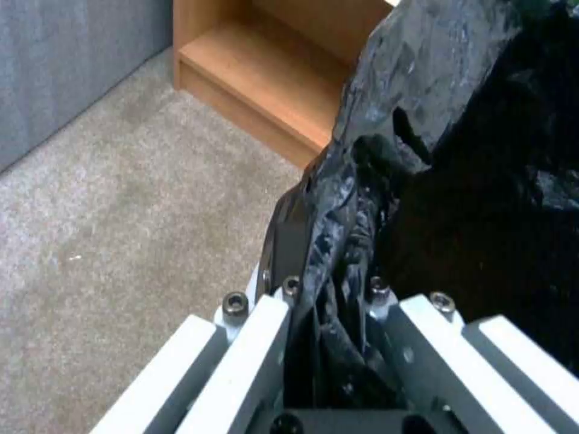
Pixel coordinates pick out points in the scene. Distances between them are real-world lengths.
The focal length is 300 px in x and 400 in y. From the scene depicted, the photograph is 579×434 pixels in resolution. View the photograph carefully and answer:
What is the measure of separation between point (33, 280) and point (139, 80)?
35.4cm

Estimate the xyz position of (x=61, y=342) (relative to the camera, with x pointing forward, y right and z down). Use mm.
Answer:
(339, -263, 109)

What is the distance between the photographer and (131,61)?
575 millimetres

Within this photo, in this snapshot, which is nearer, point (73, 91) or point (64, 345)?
point (64, 345)

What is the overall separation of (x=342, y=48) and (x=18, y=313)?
716 mm

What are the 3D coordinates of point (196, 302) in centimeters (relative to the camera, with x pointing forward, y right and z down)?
(40.7, -12.7, 8.9)

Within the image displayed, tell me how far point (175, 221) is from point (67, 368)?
0.19 metres

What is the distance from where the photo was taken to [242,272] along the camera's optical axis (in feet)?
1.47

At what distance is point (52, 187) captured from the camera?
0.43 meters

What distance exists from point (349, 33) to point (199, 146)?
1.377 feet

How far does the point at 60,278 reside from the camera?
373mm

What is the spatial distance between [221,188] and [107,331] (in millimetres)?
238

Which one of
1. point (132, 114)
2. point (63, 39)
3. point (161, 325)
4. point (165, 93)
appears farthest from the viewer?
point (165, 93)

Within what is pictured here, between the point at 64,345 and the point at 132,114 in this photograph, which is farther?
the point at 132,114

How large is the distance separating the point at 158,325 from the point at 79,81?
337mm

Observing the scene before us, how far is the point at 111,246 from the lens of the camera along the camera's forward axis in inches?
16.23

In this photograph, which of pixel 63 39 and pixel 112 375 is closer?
pixel 112 375

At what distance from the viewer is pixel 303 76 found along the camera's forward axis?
648 mm

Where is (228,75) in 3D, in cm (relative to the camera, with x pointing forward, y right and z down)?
(57.5, -11.8, -20.7)

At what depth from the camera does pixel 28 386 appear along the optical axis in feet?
1.02

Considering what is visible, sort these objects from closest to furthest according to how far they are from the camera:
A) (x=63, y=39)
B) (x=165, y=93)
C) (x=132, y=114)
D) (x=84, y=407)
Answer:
(x=84, y=407)
(x=63, y=39)
(x=132, y=114)
(x=165, y=93)

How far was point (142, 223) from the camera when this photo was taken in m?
0.44

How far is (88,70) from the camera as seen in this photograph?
0.49 m
